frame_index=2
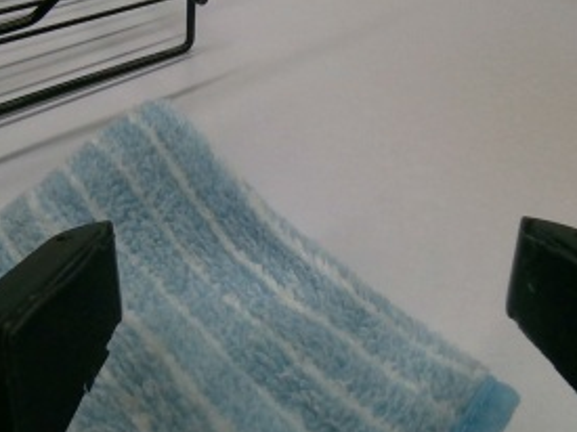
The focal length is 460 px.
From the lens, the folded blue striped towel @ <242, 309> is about 142 millimeters away.
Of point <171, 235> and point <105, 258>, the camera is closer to point <105, 258>.
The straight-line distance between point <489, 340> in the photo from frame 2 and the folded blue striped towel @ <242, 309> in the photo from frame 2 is 85 millimeters.
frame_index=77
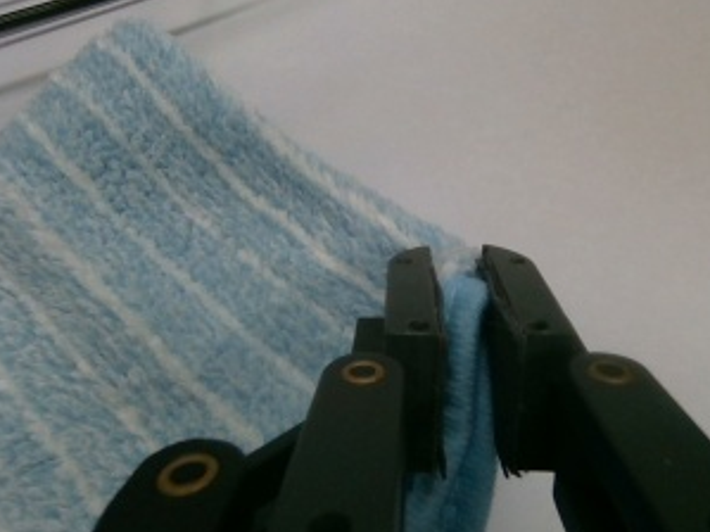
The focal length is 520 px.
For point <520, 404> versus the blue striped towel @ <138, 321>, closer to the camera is point <520, 404>.
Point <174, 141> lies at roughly 117 millimeters from the camera.
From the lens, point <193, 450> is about 59 millimeters away.
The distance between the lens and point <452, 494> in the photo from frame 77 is 81 millimeters.
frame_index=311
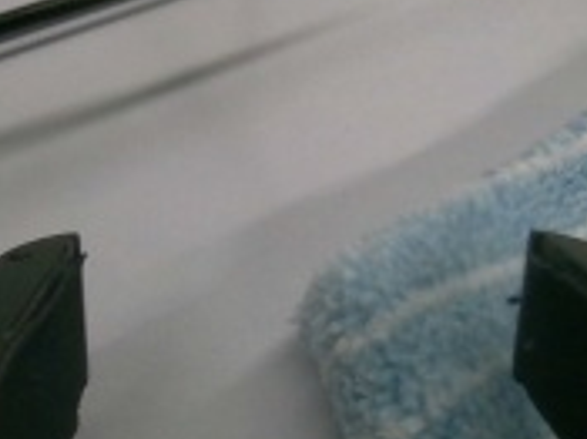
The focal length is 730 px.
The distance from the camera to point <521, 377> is 101 millimeters.
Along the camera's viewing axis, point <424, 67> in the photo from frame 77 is 184 millimeters out.
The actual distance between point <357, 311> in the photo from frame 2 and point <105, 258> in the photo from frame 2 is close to 88 millimeters.
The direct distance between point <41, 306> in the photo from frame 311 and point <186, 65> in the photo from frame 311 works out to 88 millimeters.
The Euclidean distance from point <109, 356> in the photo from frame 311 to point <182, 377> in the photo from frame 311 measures 13 millimeters.
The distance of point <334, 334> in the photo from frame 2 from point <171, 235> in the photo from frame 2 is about 61 millimeters.
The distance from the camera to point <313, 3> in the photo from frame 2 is 272 millimeters.
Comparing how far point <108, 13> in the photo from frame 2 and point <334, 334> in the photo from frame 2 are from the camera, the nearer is point <334, 334> in the photo from frame 2.
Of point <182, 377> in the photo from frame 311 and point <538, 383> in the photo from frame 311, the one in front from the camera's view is point <538, 383> in the photo from frame 311.
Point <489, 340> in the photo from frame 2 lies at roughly 156 millimeters from the camera.
